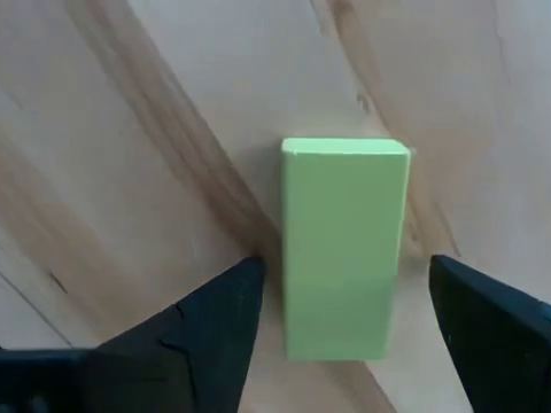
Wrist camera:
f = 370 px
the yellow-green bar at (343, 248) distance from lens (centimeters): 9
